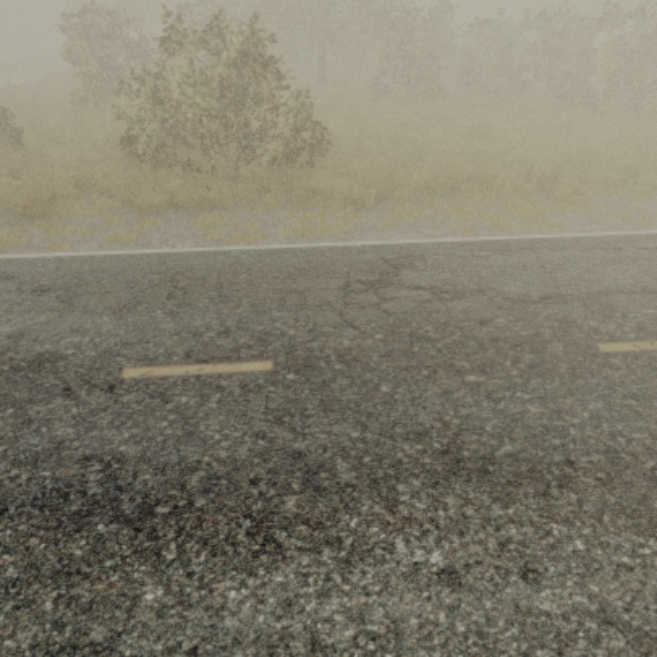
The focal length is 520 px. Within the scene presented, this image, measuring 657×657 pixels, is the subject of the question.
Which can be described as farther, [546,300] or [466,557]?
[546,300]

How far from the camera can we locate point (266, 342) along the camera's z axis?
22.1ft

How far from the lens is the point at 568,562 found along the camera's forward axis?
4112 mm

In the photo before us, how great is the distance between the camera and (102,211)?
1140cm

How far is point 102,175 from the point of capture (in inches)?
529

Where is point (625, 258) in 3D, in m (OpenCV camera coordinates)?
(5.02, -1.18, 8.42)

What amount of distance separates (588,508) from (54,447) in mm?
5168

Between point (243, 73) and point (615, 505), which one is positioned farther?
point (243, 73)

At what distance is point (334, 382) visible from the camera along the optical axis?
6.00 meters

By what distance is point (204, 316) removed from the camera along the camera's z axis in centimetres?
732

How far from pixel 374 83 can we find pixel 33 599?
19.3 meters

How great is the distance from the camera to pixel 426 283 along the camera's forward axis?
7886 millimetres

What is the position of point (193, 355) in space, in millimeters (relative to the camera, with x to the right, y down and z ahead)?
(-1654, 333, 6558)

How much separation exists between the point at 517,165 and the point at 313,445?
1011cm

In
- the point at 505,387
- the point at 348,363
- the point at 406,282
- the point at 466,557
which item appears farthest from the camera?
the point at 406,282

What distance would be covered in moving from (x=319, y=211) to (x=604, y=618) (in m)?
9.04

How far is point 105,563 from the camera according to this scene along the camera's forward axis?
14.3 feet

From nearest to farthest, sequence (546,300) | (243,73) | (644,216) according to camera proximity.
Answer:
(546,300), (644,216), (243,73)

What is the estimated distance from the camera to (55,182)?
12033 millimetres

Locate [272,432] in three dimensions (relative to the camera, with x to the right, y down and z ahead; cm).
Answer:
(-56, 108, 541)

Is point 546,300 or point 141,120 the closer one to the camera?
point 546,300

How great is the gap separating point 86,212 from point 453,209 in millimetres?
7848

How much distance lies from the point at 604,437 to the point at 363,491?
255cm
